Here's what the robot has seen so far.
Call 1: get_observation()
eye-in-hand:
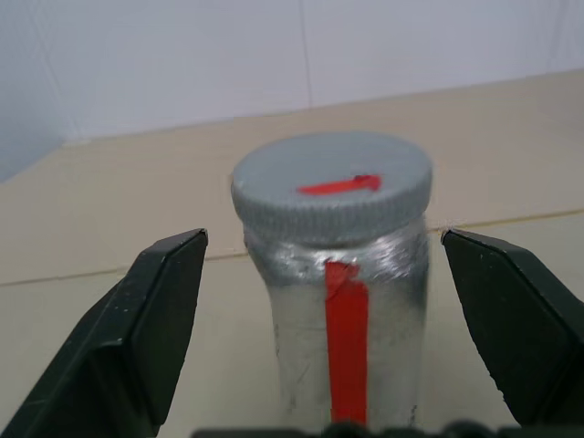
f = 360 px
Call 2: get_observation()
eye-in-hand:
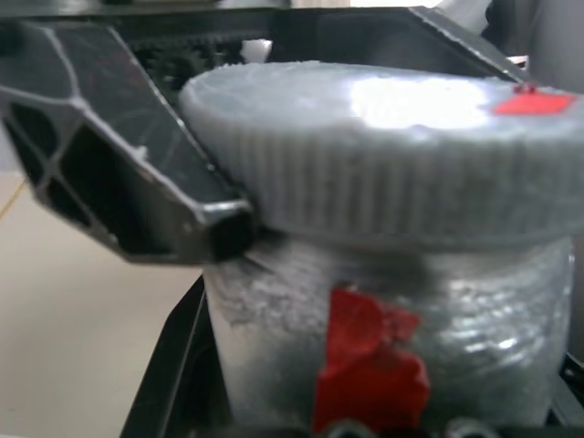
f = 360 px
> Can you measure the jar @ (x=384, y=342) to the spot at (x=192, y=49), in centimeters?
roughly 7.0 centimetres
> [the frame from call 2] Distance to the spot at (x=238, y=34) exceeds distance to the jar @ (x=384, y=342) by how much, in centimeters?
roughly 2.2 centimetres
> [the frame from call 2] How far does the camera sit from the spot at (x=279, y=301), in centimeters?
roughly 6.1 centimetres
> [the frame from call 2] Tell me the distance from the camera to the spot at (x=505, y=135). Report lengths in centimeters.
roughly 4.6 centimetres
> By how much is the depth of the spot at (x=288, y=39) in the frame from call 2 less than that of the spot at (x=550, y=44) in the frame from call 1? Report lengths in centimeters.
45.2 centimetres
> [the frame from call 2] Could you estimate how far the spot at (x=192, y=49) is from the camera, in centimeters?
roughly 7.8 centimetres
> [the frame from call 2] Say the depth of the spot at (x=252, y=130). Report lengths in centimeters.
roughly 5.2 centimetres
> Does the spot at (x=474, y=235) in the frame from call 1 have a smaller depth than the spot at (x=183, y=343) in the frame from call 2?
no
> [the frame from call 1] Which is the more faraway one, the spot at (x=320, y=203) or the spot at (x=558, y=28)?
the spot at (x=558, y=28)
